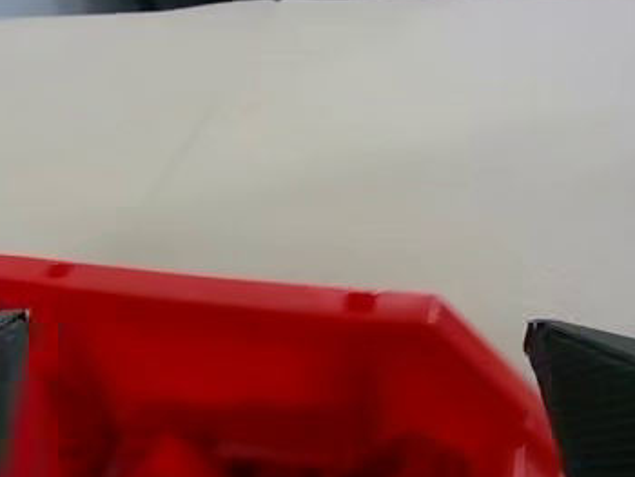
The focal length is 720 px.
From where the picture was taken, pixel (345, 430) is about 20.2 centimetres away.
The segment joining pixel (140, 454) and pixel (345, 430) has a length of 6.1 centimetres.
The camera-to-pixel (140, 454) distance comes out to 20.4 centimetres.
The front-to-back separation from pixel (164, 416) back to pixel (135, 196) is 18.2 centimetres.
